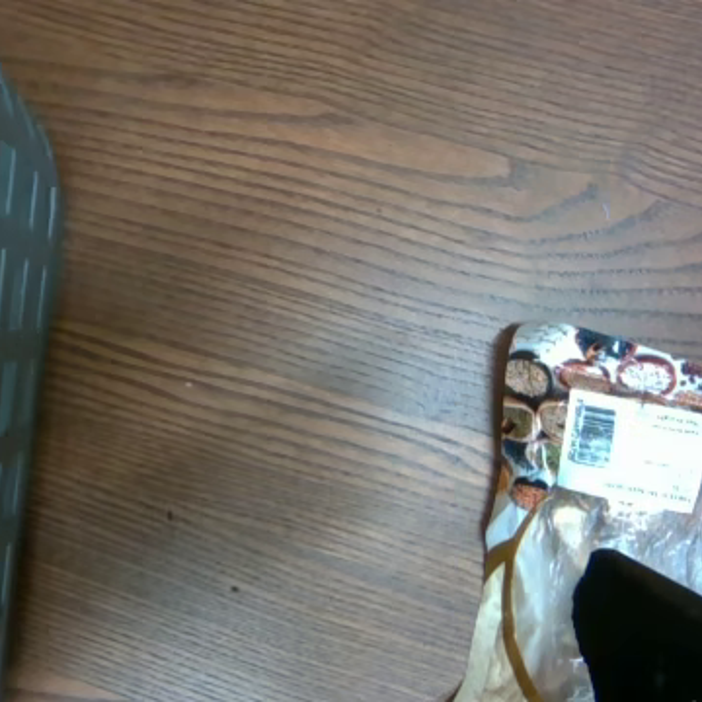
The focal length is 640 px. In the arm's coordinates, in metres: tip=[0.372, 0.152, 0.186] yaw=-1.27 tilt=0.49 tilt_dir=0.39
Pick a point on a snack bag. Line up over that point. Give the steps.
Snack bag: pixel (681, 467)
Going straight down, the gripper lands at: (289, 440)
Offset right in the image ≈ 0.153 m
Offset up in the image ≈ -0.004 m
Image right, in the arm's axes = (cos(yaw), sin(yaw)) = (cos(-1.27), sin(-1.27)) = (0.296, -0.955)
Image up, in the arm's axes = (-sin(yaw), cos(yaw)) = (0.955, 0.296)
Move = offset right * image right + offset up * image up = 0.153 * (0.296, -0.955) + (-0.004) * (0.955, 0.296) = (0.041, -0.147) m
Target = tip + move = (0.372, 0.152) + (0.041, -0.147) = (0.413, 0.005) m
Distance to move = sqrt(0.041^2 + (-0.147)^2) = 0.153 m
Lined up already (within 0.02 m)? 0.153 >= 0.02, so no
